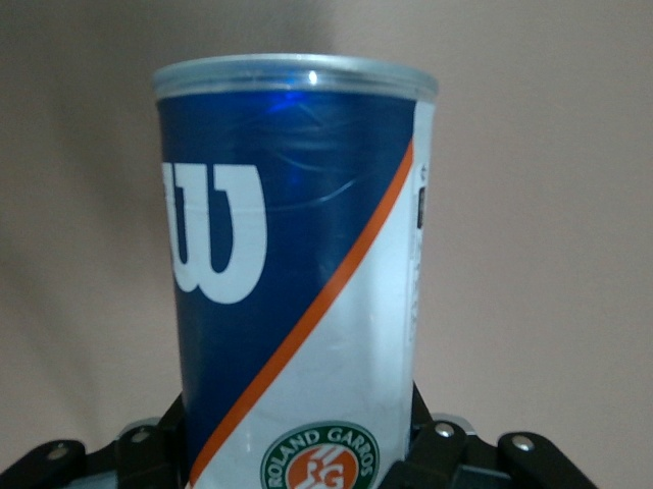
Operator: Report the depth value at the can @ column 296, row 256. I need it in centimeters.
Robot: 9.1 cm
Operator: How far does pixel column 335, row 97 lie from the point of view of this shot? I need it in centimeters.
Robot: 8.6 cm
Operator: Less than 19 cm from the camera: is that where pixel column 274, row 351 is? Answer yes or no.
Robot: yes
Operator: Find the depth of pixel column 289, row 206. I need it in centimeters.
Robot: 8.9 cm
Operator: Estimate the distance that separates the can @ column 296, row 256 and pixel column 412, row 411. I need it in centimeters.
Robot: 6.9 cm
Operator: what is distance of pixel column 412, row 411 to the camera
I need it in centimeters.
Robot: 12.5 cm
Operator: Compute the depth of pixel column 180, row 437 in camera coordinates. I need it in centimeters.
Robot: 11.9 cm
